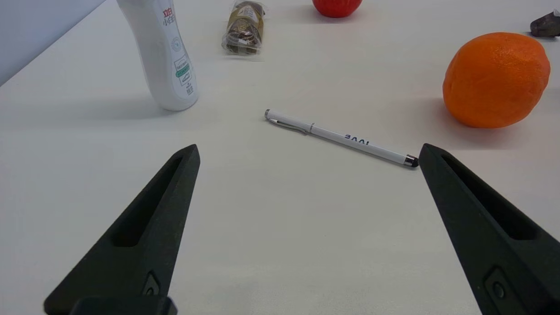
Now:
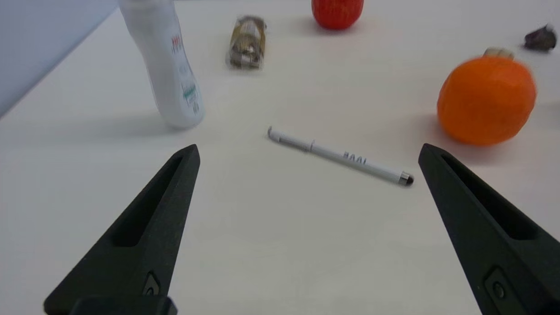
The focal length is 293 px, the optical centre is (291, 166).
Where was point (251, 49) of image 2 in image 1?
[248, 33]
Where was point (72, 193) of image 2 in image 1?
[56, 175]
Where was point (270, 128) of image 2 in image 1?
[268, 110]
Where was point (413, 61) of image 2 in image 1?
[416, 47]
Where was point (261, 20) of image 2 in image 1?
[259, 6]
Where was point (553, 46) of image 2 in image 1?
[559, 33]
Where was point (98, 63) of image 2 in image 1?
[89, 47]
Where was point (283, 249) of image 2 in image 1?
[281, 233]
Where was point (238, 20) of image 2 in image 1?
[236, 5]
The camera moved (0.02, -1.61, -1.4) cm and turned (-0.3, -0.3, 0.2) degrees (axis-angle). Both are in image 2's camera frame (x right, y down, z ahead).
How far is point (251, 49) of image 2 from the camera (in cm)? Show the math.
Same point in image 1: (248, 33)
Lens distortion: small
Without the rotation = (248, 33) rotated by (0.3, 0.3, -0.2) degrees = (249, 31)
Disparity in y = 31 - 49 = -18 px
Pixels from centre = 31 - 166 = -135 px
Depth = (focal length * move down - pixels from centre * move ahead) / disparity = (293 * (-1.61) - (-135) * (-1.4)) / (-18) = (-471.73 - 189) / (-18) = -660.73 / (-18) = 36.7 cm
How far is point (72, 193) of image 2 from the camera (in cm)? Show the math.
Same point in image 1: (56, 175)
Lens distortion: small
Without the rotation = (56, 175) rotated by (0.3, 0.3, -0.2) degrees = (59, 174)
Disparity in y = 174 - 193 = -19 px
Pixels from centre = 174 - 166 = 8 px
Depth = (focal length * move down - pixels from centre * move ahead) / disparity = (293 * (-1.61) - 8 * (-1.4)) / (-19) = (-471.73 - (-11.2)) / (-19) = -460.53 / (-19) = 24.2 cm
